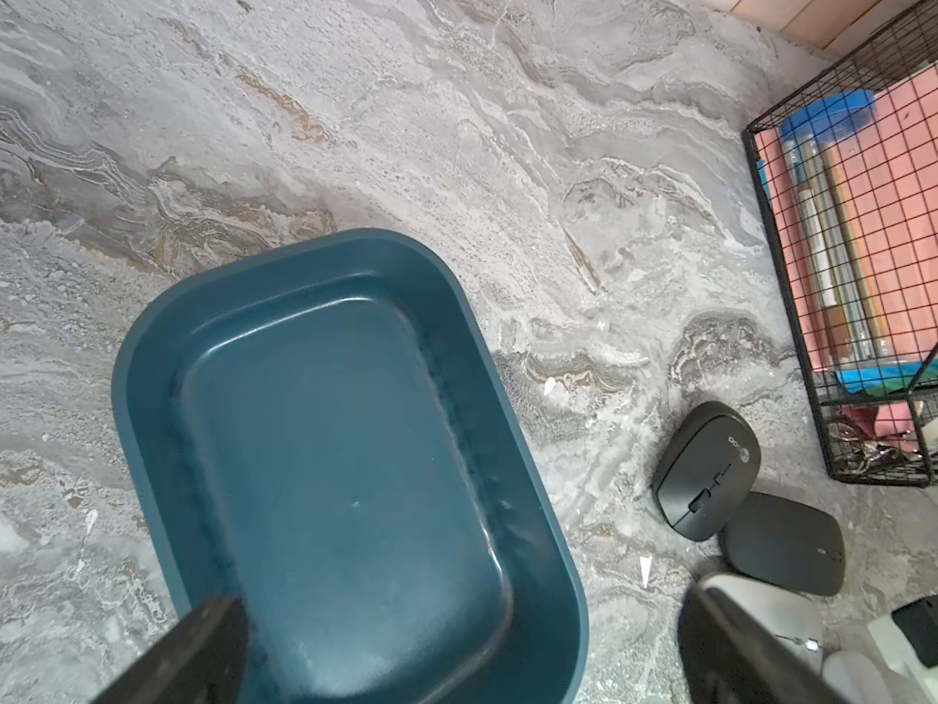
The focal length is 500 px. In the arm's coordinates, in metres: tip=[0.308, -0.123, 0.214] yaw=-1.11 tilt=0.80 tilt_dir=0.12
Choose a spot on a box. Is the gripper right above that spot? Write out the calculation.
Box: at (342, 471)
Going straight down, the gripper lands at: (343, 520)
Error right in the image ≈ -0.003 m
Error up in the image ≈ 0.024 m
Image right, in the arm's axes = (cos(yaw), sin(yaw)) = (cos(-1.11), sin(-1.11)) = (0.445, -0.896)
Image up, in the arm's axes = (-sin(yaw), cos(yaw)) = (0.896, 0.445)
Move = error right * image right + error up * image up = -0.003 * (0.445, -0.896) + 0.024 * (0.896, 0.445) = (0.020, 0.013) m
New position = tip + move = (0.308, -0.123) + (0.020, 0.013) = (0.328, -0.110) m
Length of the move = sqrt(0.020^2 + 0.013^2) = 0.024 m
Lined up (within 0.02 m)? 0.024 >= 0.02, so no
